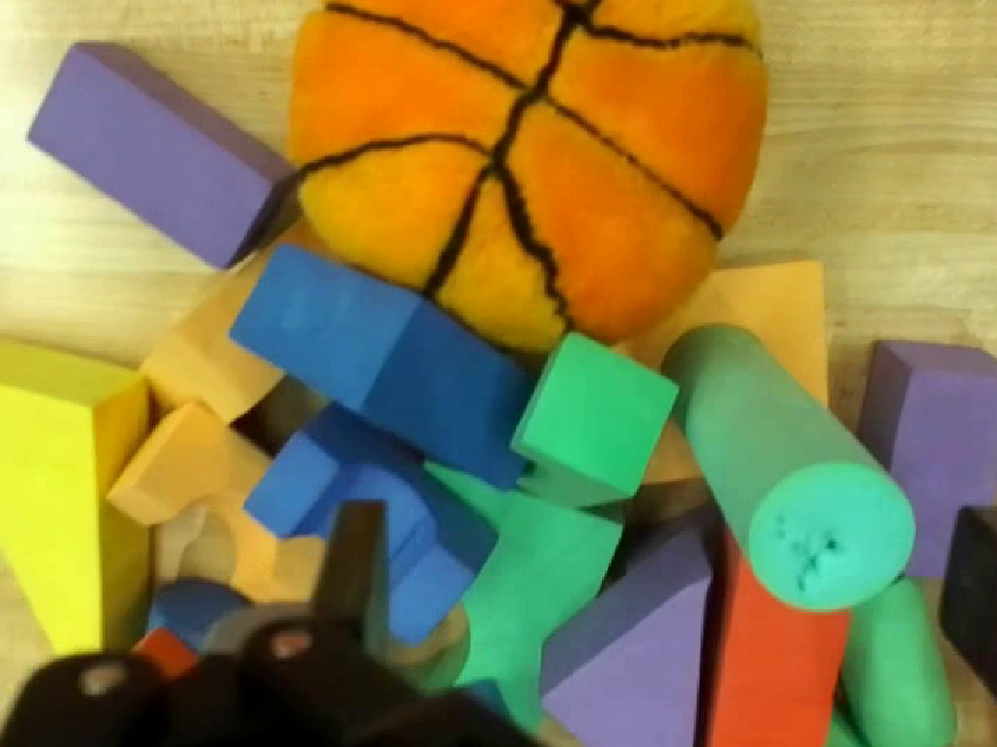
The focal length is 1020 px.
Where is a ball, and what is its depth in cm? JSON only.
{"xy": [529, 138], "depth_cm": 25.2}
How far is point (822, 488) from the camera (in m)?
0.23
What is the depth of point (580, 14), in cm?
24.4
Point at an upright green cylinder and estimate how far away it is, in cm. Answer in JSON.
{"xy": [773, 459], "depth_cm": 23.7}
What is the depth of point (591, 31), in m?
0.24
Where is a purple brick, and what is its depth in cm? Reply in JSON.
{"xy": [155, 160], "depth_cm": 33.1}
